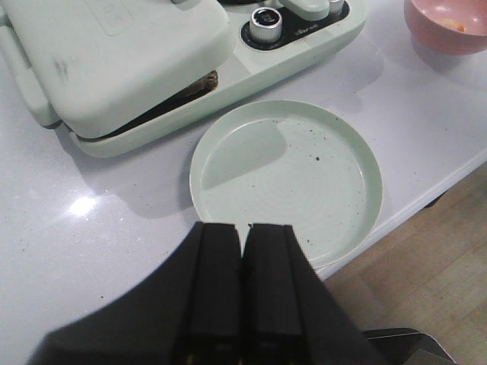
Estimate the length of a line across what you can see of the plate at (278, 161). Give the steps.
Physical span: about 18.4 cm
Opposite edges: (196, 148), (380, 207)
Span in pixels = sqrt((380 - 196)^2 + (207 - 148)^2) = 193 px
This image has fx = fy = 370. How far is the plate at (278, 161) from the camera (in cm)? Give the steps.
Depth = focal length * physical span / span in pixels = 370 * 18.4 / 193 = 35.3 cm
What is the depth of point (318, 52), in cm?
40.4
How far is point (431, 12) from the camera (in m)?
0.493
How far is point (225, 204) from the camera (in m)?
0.358
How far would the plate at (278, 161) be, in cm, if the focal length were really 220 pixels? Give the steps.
Depth = focal length * physical span / span in pixels = 220 * 18.4 / 193 = 21.0 cm
